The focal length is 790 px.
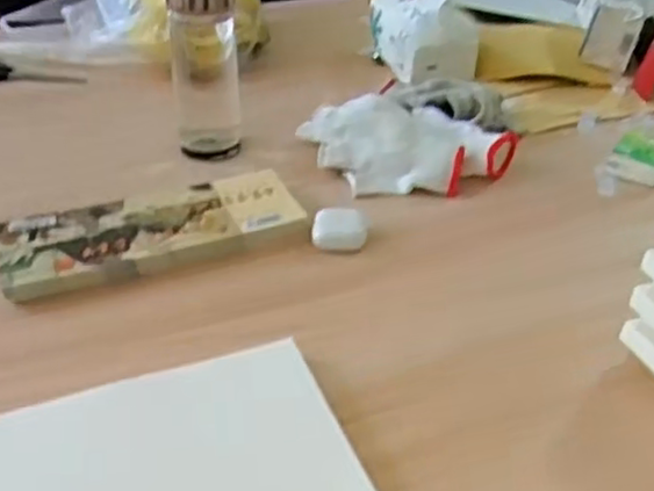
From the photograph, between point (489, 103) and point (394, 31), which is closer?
point (489, 103)

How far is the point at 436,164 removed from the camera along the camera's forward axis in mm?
784

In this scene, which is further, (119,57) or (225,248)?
(119,57)

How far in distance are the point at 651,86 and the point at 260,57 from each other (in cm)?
50.1

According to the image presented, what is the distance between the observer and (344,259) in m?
0.704

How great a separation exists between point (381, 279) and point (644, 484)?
0.274m

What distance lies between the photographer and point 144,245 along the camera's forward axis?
2.196 feet

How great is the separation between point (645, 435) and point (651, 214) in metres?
0.296

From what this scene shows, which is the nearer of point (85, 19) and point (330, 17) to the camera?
point (85, 19)

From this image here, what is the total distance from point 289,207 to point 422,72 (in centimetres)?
33.9

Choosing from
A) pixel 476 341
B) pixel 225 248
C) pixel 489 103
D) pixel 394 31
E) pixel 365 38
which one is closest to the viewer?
pixel 476 341

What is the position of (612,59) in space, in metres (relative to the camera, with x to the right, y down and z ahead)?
(0.361, -0.235, 0.993)

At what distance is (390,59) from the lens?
999 mm

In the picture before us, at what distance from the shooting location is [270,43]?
108.4cm

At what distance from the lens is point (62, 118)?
957 millimetres

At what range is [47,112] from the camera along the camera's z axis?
0.961 m

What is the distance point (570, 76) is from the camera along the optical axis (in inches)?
39.15

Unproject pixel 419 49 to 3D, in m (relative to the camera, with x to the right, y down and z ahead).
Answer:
(0.113, -0.239, 0.960)

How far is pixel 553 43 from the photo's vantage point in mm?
1044

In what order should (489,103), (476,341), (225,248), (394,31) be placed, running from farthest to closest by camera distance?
1. (394,31)
2. (489,103)
3. (225,248)
4. (476,341)

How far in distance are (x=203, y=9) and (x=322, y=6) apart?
1.546 ft

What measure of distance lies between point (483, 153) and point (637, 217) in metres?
0.161

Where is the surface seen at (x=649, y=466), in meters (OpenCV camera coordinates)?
(0.212, 0.145, 0.509)
